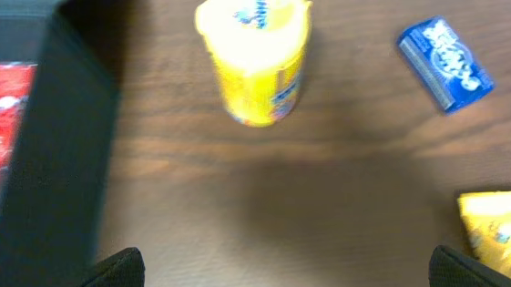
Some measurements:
Operator: Comparing closeness to the camera, which of these claims is accurate: the lid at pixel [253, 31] is nearer or the blue Oreo pack is nearer?
Robot: the lid is nearer
Operator: Does the red packet at pixel [13, 74] come before or after the image centre in a right-to-left scan?
Robot: after
Operator: Would a robot be mistaken if it reported that the red packet at pixel [13, 74] appears right of the blue Oreo pack in the camera image?
Robot: yes
Operator: If a flash went off at the camera, which object would its light reach first, the lid or the blue Oreo pack?
Robot: the lid
Operator: From the camera's view, which side of the blue Oreo pack faces away from the lid, right or left, so a sideways reach there won't hit the lid?
Robot: right
